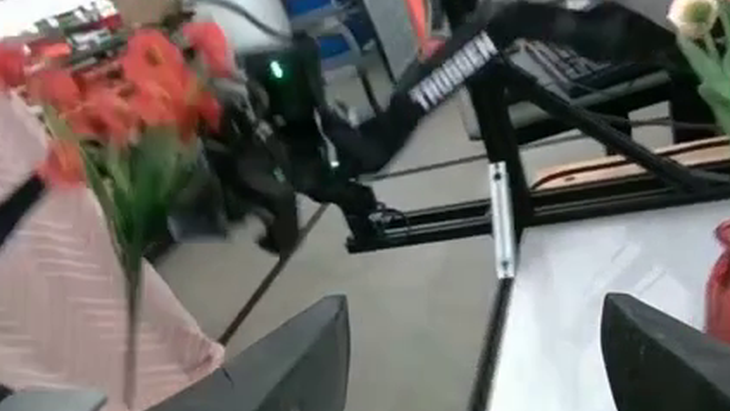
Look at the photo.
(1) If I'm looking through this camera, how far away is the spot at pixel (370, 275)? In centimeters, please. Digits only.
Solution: 250.3
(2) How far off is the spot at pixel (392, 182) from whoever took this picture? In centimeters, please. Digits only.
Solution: 328.0
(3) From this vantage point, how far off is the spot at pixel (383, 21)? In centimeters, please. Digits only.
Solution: 450.8
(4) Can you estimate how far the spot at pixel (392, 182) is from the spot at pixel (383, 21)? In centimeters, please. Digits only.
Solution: 180.7
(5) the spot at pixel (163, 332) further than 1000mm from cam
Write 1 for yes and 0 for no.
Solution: 1
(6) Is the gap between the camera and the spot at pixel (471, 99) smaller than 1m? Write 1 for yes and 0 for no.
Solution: 1
